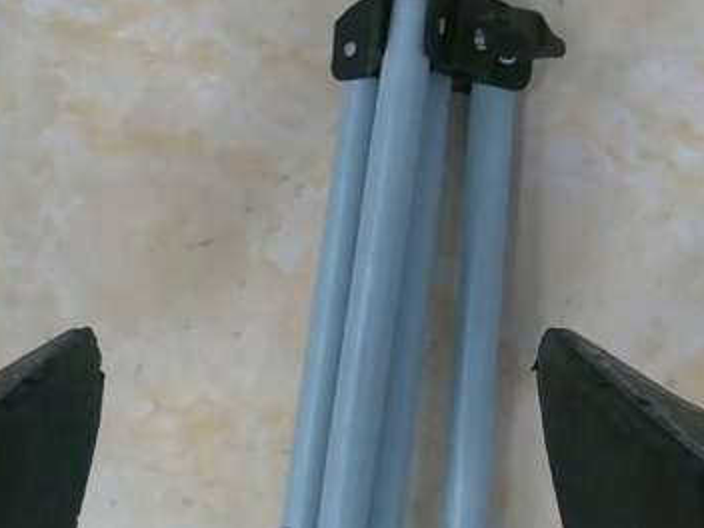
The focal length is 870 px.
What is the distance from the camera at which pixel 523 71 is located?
0.846 ft

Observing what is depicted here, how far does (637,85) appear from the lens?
265 millimetres

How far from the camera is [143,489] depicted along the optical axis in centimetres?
30.6

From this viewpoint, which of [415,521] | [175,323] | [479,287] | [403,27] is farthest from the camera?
[175,323]

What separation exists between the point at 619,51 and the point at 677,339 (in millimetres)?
90

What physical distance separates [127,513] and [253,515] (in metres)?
0.048

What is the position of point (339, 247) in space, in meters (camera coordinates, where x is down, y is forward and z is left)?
(-0.006, 0.271, 0.004)

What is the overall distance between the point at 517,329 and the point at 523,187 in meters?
0.045

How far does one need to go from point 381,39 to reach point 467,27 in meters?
0.025

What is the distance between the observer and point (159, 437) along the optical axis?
30.5cm

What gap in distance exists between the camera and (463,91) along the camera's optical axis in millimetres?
272

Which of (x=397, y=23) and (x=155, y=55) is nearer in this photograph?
(x=397, y=23)

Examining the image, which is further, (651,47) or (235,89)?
(235,89)

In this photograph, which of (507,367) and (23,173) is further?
(23,173)

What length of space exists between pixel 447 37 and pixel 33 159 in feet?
0.557

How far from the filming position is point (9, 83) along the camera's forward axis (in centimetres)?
32.3

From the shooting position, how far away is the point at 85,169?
314mm

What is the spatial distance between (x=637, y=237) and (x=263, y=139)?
0.416 ft

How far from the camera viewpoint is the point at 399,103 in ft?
0.760

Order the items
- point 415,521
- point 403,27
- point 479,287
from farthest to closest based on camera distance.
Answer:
point 415,521
point 479,287
point 403,27

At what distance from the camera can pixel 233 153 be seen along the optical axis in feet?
0.982

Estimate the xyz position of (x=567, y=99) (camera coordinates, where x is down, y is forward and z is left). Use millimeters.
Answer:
(-52, 271, -68)

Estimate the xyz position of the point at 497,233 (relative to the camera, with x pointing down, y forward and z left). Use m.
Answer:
(-0.010, 0.261, -0.043)
